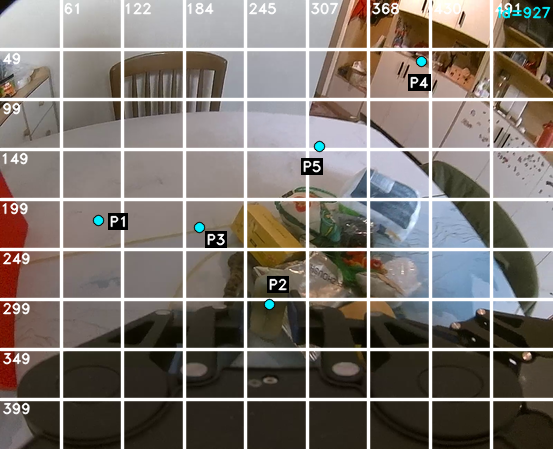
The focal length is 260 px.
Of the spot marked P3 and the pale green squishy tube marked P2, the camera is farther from the spot marked P3.
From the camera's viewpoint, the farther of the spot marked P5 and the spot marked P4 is the spot marked P4.
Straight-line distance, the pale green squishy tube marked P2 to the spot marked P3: 0.169 meters.
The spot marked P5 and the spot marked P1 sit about 0.377 meters from each other.
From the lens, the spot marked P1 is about 0.242 meters away.
